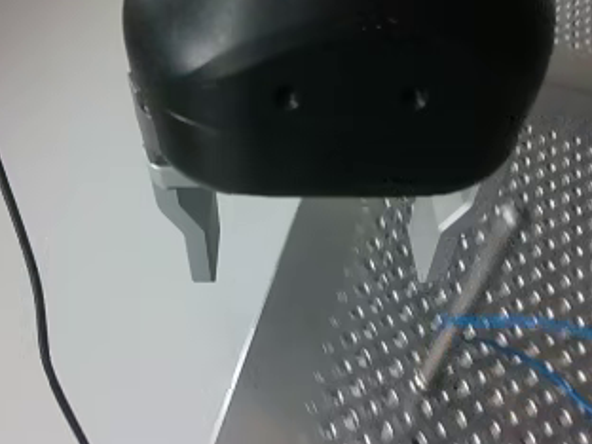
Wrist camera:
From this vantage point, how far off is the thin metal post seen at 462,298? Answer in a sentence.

I'd estimate 28.5 centimeters.

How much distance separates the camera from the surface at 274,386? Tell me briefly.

Around 34.7 centimeters.

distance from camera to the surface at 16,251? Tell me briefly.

Looks like 40.2 centimeters.

